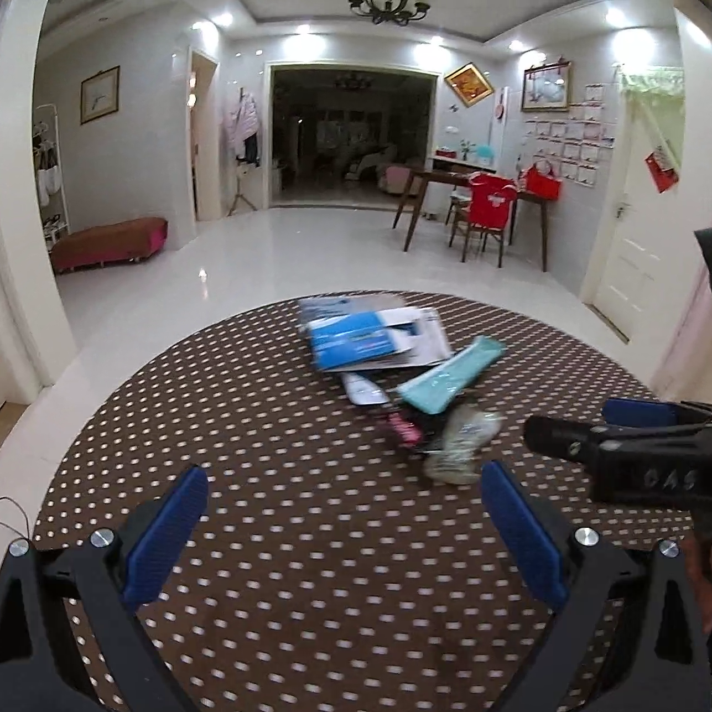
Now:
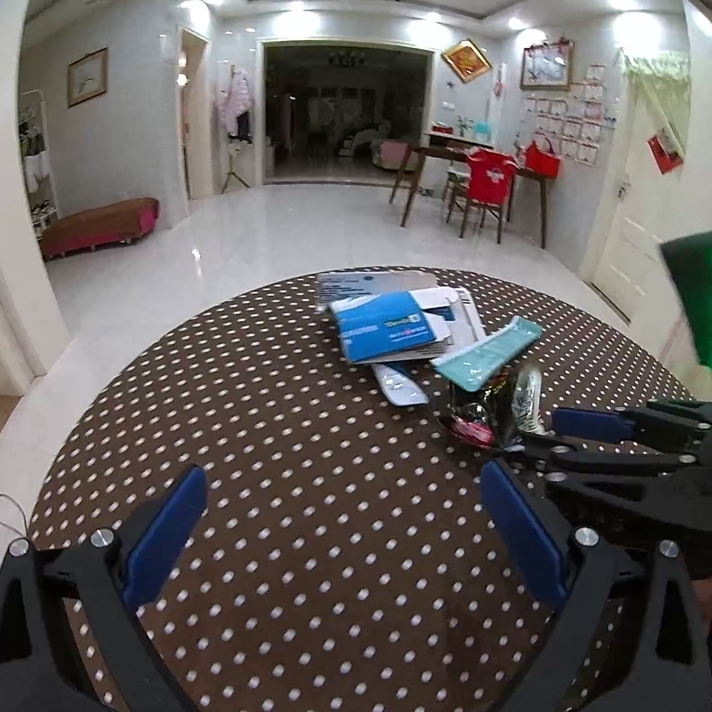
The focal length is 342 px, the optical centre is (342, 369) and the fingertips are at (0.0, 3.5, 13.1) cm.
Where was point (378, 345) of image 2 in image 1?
[345, 356]
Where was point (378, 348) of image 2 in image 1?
[344, 358]
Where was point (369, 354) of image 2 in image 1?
[337, 363]
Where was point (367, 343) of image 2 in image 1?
[335, 354]
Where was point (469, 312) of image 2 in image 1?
[434, 329]
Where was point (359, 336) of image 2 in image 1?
[329, 349]
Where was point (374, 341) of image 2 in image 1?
[341, 353]
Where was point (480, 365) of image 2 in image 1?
[439, 388]
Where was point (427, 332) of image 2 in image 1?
[389, 345]
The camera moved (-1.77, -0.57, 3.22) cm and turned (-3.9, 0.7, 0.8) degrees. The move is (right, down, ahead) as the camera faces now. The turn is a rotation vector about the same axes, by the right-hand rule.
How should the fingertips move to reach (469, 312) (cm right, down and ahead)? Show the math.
Match in image 1: (434, 329)
Lens distortion: too large to triangulate
Depth ≈ 24.1 cm
Right of the camera ≈ 9.6 cm
Down from the camera ≈ -4.3 cm
Offset = (right, down, depth) − fingertips = (9.6, -4.3, 24.1) − (0.0, 3.5, 13.1) = (9.6, -7.8, 11.0) cm
Is that point where the fingertips would close? no
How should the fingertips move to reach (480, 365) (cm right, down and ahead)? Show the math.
Match in image 1: (439, 388)
Lens distortion: too large to triangulate
Depth ≈ 19.9 cm
Right of the camera ≈ 8.5 cm
Down from the camera ≈ -0.2 cm
Offset = (right, down, depth) − fingertips = (8.5, -0.2, 19.9) − (0.0, 3.5, 13.1) = (8.5, -3.7, 6.8) cm
Is that point where the fingertips would close? no
